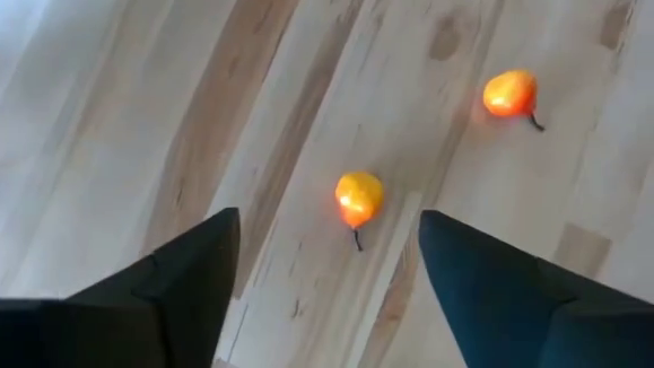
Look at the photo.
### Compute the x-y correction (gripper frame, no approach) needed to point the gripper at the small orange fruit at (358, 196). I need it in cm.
2.8 centimeters to the right, 3.9 centimeters down.

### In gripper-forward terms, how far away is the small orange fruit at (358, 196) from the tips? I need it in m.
Roughly 0.109 meters.

